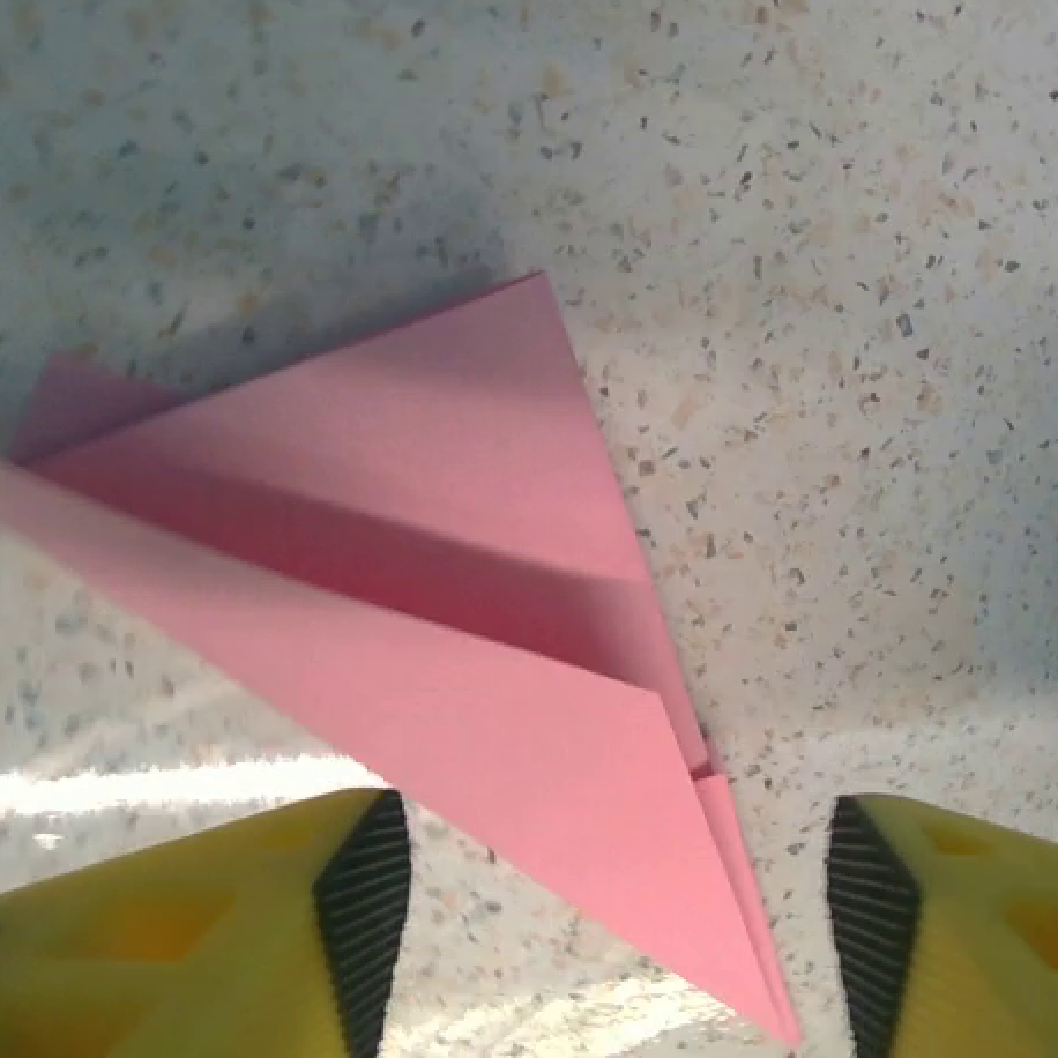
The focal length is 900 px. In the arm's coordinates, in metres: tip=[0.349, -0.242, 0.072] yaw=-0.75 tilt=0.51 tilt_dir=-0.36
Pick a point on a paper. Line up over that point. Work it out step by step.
Paper: at (382, 527)
Where the gripper would land: (446, 616)
Error right in the image ≈ -0.009 m
Error up in the image ≈ 0.017 m
Image right, in the arm's axes = (cos(yaw), sin(yaw)) = (cos(-0.75), sin(-0.75)) = (0.732, -0.682)
Image up, in the arm's axes = (-sin(yaw), cos(yaw)) = (0.682, 0.732)
Move = error right · image right + error up · image up = -0.009 · (0.732, -0.682) + 0.017 · (0.682, 0.732) = (0.005, 0.019) m
Goal = tip + move = (0.349, -0.242) + (0.005, 0.019) = (0.354, -0.223) m
Length of the move = √(0.005² + 0.019²) = 0.01965 m
Lined up to begin with (within 0.02 m)? 0.01965 < 0.02, so yes
